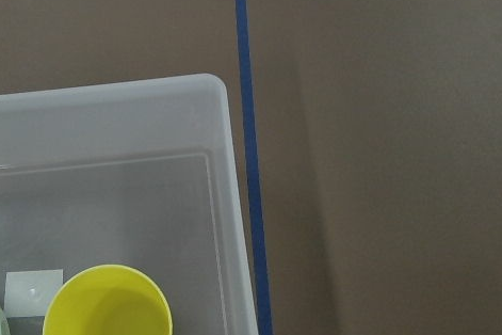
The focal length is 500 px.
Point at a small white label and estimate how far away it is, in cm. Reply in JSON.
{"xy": [31, 291], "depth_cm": 38.3}
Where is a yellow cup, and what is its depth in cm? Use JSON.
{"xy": [107, 332], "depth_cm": 36.6}
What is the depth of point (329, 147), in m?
0.41
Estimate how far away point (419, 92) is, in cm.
42.6
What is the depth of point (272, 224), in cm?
39.2
